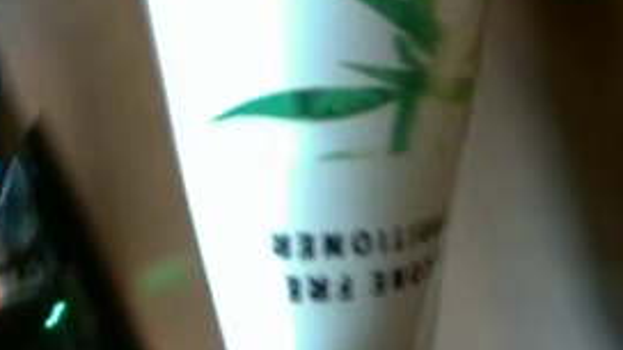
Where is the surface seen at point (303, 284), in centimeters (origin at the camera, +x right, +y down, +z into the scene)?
(-0.1, 1.0, 6.9)

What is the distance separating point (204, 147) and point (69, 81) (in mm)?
369

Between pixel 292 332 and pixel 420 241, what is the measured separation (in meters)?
0.015

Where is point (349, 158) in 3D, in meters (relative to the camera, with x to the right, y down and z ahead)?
(0.003, -0.001, 0.066)

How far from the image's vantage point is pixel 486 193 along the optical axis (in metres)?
0.135

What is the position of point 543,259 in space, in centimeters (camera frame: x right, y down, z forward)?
(4.0, 1.4, 12.8)

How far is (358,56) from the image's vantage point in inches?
2.51

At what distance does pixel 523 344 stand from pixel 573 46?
59 millimetres

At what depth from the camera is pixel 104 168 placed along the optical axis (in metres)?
0.401

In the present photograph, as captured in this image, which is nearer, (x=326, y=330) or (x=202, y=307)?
(x=326, y=330)

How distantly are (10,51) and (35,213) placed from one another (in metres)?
0.155

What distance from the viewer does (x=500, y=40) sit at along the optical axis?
12.0cm

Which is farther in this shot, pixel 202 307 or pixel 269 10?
pixel 202 307

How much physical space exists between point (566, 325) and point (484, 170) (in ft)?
0.098

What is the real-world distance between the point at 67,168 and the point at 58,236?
50 millimetres

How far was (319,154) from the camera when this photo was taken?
65 millimetres

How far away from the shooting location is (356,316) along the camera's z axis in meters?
0.070

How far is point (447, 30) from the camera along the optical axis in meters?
0.066

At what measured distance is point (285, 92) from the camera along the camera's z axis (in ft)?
0.211

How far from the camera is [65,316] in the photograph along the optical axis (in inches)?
18.02
